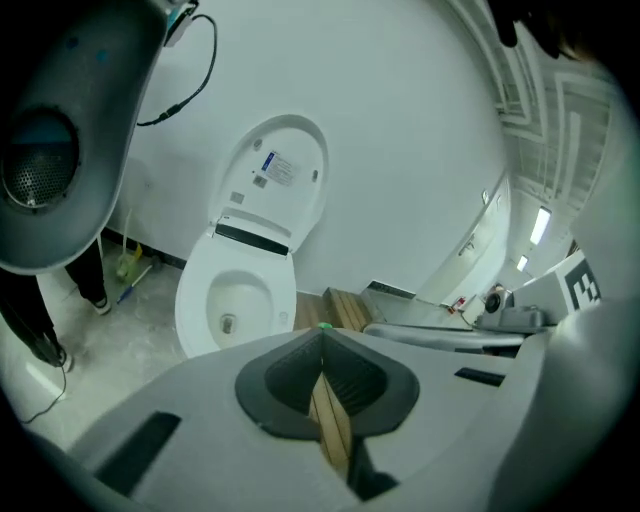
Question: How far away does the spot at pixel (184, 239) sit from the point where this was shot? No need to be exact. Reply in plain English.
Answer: The estimated depth of the spot at pixel (184, 239) from the camera is 64 centimetres.

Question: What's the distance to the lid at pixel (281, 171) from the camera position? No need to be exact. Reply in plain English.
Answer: The camera is separated from the lid at pixel (281, 171) by 55 centimetres.

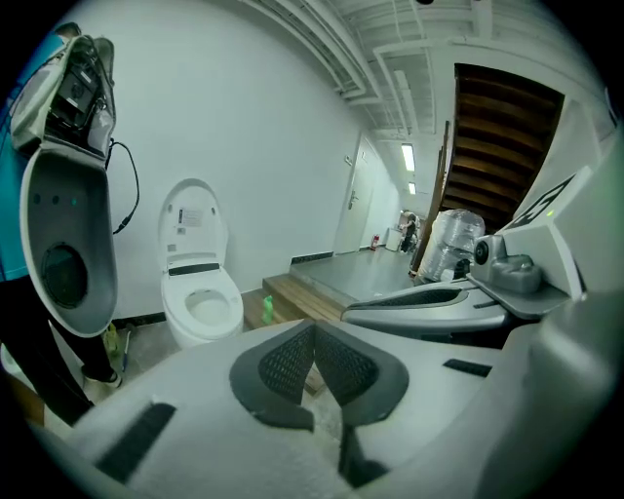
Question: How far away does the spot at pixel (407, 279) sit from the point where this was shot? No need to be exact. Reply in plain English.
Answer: The estimated depth of the spot at pixel (407, 279) from the camera is 199 centimetres.

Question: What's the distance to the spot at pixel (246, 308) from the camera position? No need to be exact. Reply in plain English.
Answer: The camera is separated from the spot at pixel (246, 308) by 106 centimetres.

